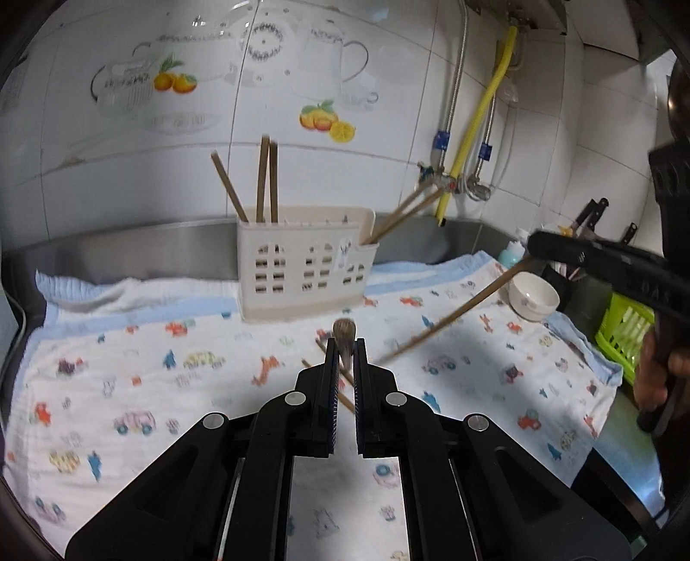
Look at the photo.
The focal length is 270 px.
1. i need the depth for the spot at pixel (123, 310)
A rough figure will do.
Estimated at 284 mm.
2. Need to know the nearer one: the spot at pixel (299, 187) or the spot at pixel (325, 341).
The spot at pixel (325, 341) is nearer.
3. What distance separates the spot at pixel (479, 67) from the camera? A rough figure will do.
Estimated at 419 mm.
